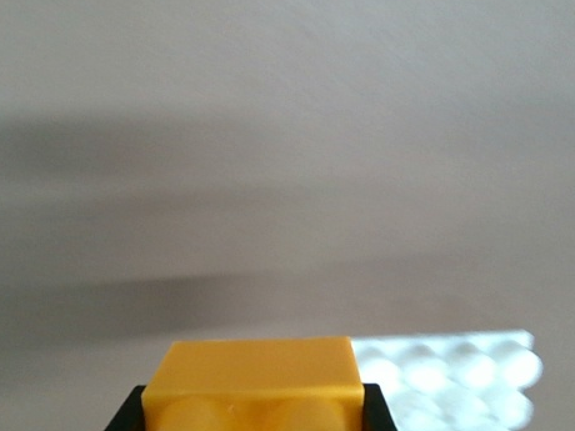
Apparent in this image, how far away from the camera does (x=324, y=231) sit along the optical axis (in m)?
0.278

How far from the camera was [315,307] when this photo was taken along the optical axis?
290mm

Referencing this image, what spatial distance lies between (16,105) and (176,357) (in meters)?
0.161

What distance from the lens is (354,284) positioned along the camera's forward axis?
11.42 inches

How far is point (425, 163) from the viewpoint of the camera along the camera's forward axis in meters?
0.278

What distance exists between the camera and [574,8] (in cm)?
27.0

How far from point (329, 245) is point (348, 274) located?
0.073 ft

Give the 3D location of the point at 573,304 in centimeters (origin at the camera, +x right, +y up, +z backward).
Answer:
(19.1, -6.0, -32.1)

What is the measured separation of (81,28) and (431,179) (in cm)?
20.1

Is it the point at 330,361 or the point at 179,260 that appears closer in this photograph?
the point at 330,361

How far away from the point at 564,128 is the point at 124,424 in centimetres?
28.4

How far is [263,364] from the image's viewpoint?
0.489ft

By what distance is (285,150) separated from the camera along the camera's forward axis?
0.863ft

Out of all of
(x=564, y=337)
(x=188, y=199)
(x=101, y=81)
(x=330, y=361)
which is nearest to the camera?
(x=330, y=361)

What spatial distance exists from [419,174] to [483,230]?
57 mm

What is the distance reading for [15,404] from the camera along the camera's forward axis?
276 millimetres

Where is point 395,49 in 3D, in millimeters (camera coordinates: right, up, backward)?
(58, 89, -259)

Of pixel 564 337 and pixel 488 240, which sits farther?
pixel 564 337

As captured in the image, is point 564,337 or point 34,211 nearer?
point 34,211

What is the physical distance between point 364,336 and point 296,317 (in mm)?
46

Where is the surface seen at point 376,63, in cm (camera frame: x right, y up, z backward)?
(4.8, 8.1, -25.9)

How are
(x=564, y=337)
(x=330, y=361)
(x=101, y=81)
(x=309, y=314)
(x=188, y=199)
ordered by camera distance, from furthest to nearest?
(x=564, y=337) > (x=309, y=314) > (x=188, y=199) > (x=101, y=81) > (x=330, y=361)

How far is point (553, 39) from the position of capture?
272 millimetres
